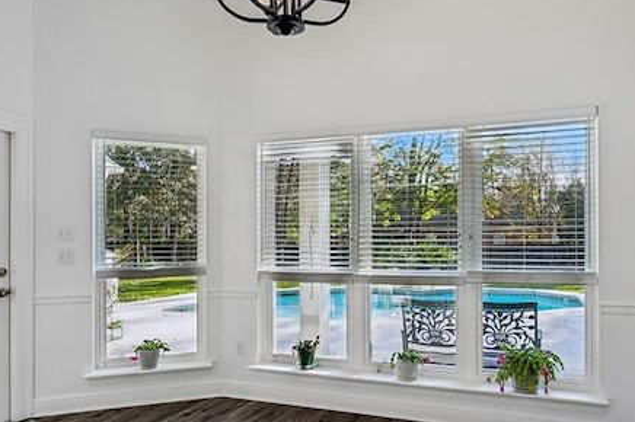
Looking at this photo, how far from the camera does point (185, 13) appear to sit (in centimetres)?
411

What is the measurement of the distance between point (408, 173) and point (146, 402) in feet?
8.78

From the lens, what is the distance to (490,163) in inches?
129

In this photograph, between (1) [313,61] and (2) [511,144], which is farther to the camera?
(1) [313,61]

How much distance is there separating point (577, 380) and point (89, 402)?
3.50m

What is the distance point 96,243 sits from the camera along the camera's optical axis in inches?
154

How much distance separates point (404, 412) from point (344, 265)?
1151 mm

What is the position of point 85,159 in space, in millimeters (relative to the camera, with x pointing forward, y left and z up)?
(3891, 1727, 381)

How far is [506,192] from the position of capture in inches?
127

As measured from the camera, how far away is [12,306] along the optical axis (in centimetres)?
363

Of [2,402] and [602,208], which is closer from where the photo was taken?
[602,208]

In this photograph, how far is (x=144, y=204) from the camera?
399 centimetres

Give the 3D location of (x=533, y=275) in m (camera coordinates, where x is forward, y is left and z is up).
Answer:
(3.10, -1.44, -0.43)

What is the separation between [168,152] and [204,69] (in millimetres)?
738

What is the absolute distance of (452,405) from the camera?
3249 millimetres

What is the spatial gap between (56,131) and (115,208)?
0.68 metres

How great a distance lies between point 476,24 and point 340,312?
7.61 ft

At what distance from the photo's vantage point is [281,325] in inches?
157

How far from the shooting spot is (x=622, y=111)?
2895 mm

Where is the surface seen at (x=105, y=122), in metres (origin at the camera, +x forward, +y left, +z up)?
(3.92, 1.59, 0.66)

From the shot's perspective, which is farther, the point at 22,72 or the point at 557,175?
the point at 22,72
